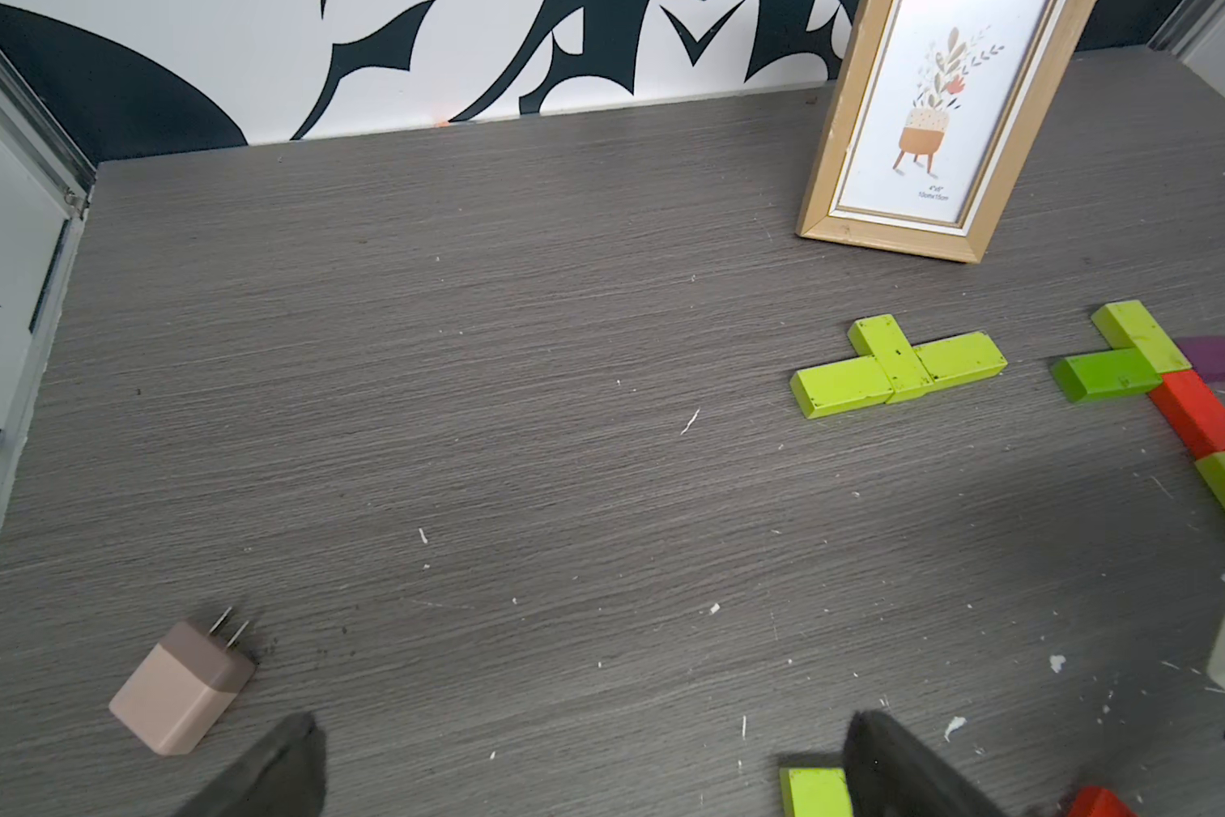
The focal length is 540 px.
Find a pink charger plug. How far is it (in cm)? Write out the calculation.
Location: (179, 696)
Edges: (153, 648), (227, 709)
Size in the image = √((227 - 153)² + (709 - 648)²) = 96 px
Real size ≈ 4.6 cm
Depth = focal length · real size / size in the image = 540 · 4.6 / 96 = 25.9 cm
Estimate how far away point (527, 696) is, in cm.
28.6
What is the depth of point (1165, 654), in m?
0.301
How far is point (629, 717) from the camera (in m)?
0.282
